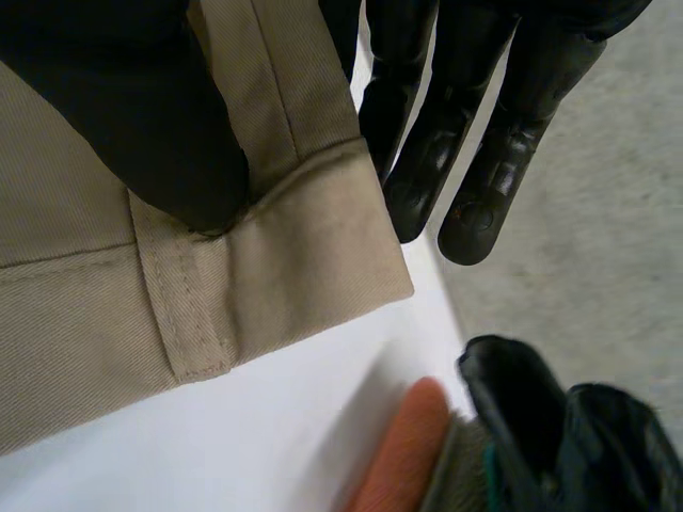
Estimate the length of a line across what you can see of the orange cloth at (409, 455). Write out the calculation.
Real size ≈ 3.9 cm
Endpoints: (383, 442), (433, 468)
Size in pixels = √((433 − 383)² + (468 − 442)²) = 56 px
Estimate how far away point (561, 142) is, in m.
0.518
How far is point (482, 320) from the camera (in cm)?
61.0
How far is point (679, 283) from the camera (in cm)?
49.3
